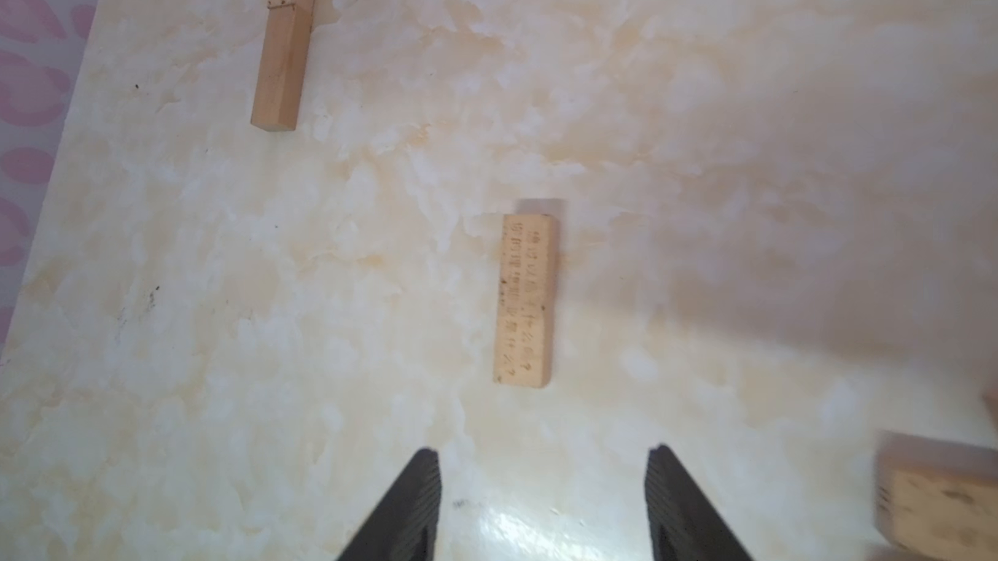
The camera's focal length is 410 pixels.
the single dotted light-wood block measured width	28 mm.
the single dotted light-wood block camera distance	199 mm.
